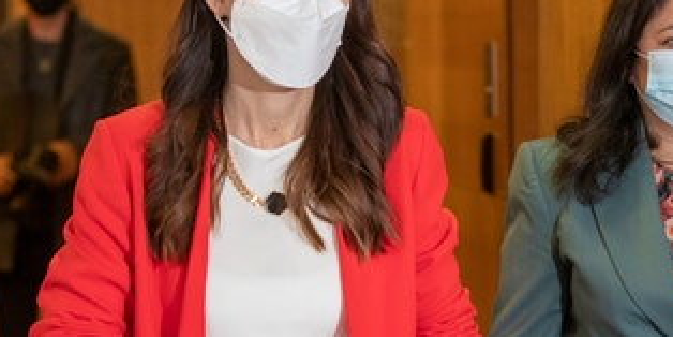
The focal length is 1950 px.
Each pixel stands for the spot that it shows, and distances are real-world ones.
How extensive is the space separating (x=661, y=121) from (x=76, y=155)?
2406mm

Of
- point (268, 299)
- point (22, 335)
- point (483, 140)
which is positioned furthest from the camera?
point (483, 140)

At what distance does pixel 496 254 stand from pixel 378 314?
407 cm

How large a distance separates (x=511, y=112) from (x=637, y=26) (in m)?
2.99

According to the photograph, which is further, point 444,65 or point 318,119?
point 444,65

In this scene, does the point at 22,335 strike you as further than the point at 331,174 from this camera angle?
Yes

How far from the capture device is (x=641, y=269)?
10.6 ft

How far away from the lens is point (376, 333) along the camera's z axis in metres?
2.55

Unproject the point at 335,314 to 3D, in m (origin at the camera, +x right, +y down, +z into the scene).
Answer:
(0.00, 0.19, 2.56)

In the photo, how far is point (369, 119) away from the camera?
8.74 feet

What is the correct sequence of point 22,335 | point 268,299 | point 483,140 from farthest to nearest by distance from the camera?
point 483,140 → point 22,335 → point 268,299

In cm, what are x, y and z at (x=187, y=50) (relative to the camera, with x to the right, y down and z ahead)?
(-21, -16, 271)

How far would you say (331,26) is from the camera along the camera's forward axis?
2.64 metres

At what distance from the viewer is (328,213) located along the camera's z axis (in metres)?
2.57

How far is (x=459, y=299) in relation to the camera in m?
2.65

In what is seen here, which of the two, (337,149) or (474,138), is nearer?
(337,149)

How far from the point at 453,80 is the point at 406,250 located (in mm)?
4241

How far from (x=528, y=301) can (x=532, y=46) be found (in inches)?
122

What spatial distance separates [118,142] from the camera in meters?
2.62

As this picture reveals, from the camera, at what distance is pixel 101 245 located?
2575mm

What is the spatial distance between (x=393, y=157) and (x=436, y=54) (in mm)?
4268

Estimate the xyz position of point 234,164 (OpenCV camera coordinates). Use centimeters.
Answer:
(-14, -1, 265)

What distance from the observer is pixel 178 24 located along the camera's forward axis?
2727mm
